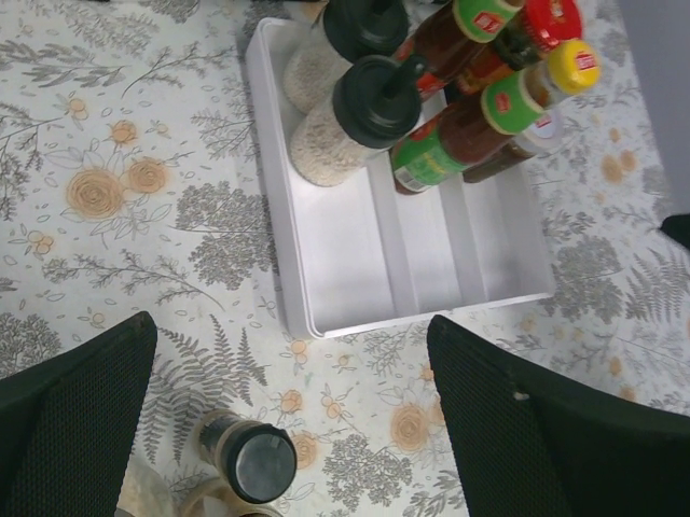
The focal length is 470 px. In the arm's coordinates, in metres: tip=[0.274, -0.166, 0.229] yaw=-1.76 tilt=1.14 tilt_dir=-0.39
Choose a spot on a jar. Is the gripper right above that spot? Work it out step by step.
Jar: pixel (369, 112)
Going straight down, the gripper lands at: (182, 349)
Offset right in the picture ≈ 0.098 m
Offset up in the picture ≈ 0.157 m
Picture right, in the arm's axes = (cos(yaw), sin(yaw)) = (cos(-1.76), sin(-1.76)) = (-0.188, -0.982)
Picture up, in the arm's axes = (-sin(yaw), cos(yaw)) = (0.982, -0.188)
Move = offset right × picture right + offset up × picture up = 0.098 × (-0.188, -0.982) + 0.157 × (0.982, -0.188) = (0.136, -0.126) m
New position = tip + move = (0.274, -0.166) + (0.136, -0.126) = (0.410, -0.292) m
Distance to move = √(0.136² + (-0.126)²) = 0.185 m
Lined up (within 0.02 m)? 0.185 ≥ 0.02, so no
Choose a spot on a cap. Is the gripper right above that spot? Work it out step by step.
Cap: pixel (575, 70)
Going straight down, the gripper lands at: (182, 349)
Offset right in the picture ≈ 0.194 m
Offset up in the picture ≈ 0.162 m
Picture right, in the arm's axes = (cos(yaw), sin(yaw)) = (cos(-1.76), sin(-1.76)) = (-0.188, -0.982)
Picture up, in the arm's axes = (-sin(yaw), cos(yaw)) = (0.982, -0.188)
Move = offset right × picture right + offset up × picture up = 0.194 × (-0.188, -0.982) + 0.162 × (0.982, -0.188) = (0.123, -0.221) m
New position = tip + move = (0.274, -0.166) + (0.123, -0.221) = (0.397, -0.387) m
Distance to move = √(0.123² + (-0.221)²) = 0.253 m
Lined up (within 0.02 m)? 0.253 ≥ 0.02, so no
